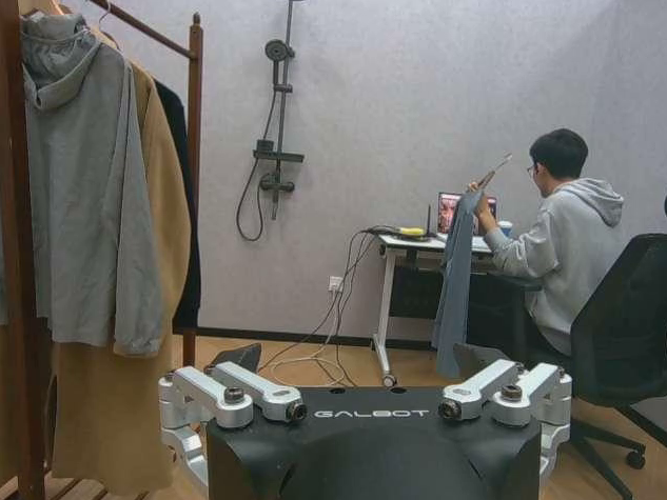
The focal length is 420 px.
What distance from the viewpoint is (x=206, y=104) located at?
228.2cm

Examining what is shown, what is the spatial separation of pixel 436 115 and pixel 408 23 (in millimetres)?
518

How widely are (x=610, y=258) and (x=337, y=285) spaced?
4.740 ft

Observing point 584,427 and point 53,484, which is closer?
point 53,484

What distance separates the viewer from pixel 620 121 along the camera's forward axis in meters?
2.21

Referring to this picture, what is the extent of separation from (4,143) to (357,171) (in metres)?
1.80

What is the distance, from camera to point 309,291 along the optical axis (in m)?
2.52

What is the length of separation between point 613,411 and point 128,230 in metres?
2.35

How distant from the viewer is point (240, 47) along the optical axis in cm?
227.1

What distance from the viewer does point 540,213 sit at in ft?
4.96

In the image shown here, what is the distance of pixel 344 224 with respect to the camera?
2465 mm

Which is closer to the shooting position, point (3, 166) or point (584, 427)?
point (3, 166)

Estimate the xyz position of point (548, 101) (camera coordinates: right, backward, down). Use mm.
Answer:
(1252, -2403, -864)

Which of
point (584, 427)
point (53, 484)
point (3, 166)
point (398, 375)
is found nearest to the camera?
point (3, 166)

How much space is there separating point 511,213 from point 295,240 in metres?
1.32

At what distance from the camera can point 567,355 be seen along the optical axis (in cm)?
149.6

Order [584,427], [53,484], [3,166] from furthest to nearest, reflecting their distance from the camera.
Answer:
[584,427] → [53,484] → [3,166]

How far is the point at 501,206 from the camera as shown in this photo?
8.190 feet

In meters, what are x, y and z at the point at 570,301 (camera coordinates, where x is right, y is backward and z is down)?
(0.862, -1.490, 0.188)

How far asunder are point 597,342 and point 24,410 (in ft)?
5.33

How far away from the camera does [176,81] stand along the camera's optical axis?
2.28 m

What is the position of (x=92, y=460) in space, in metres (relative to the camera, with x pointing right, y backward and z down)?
(-0.606, -1.031, 0.530)

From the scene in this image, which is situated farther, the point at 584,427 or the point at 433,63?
the point at 433,63
